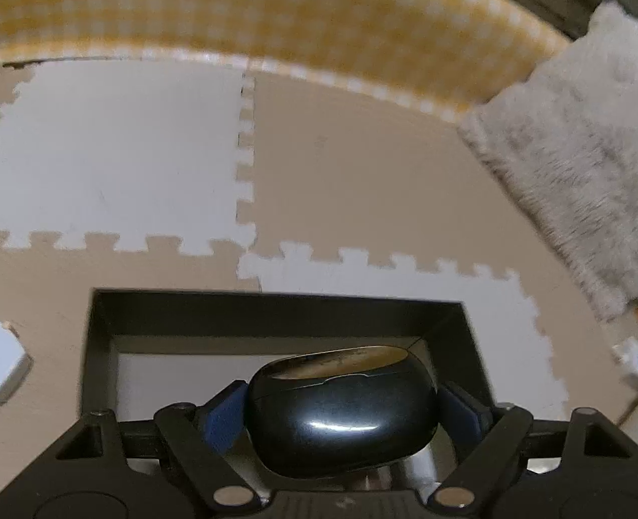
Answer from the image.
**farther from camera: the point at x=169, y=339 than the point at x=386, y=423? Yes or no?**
Yes.

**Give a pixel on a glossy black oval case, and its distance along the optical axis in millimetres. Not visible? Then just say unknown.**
x=342, y=423, 121 mm

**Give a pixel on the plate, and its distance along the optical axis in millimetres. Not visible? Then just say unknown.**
unknown

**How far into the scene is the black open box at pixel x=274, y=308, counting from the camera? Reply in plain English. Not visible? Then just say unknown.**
I'd estimate 184 mm.

